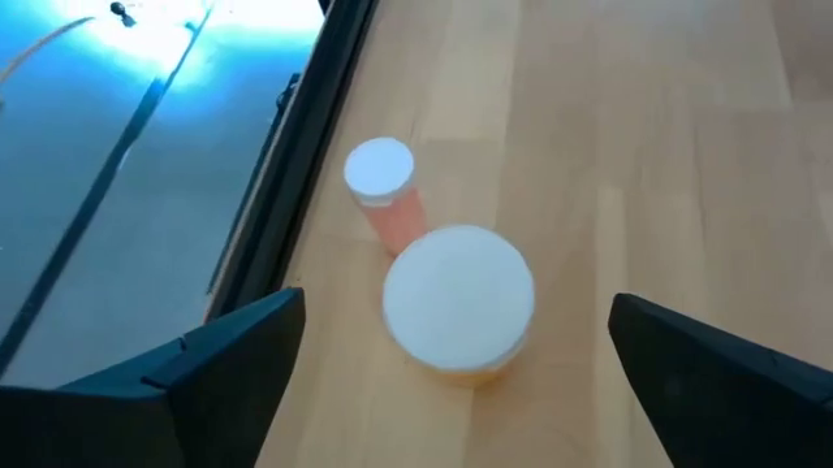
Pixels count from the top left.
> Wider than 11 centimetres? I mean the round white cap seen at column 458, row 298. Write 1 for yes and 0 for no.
0
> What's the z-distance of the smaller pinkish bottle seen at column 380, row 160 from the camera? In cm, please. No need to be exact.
16 centimetres
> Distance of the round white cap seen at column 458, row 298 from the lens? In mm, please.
123 millimetres
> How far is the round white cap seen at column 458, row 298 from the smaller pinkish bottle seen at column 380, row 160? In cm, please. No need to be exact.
6 centimetres
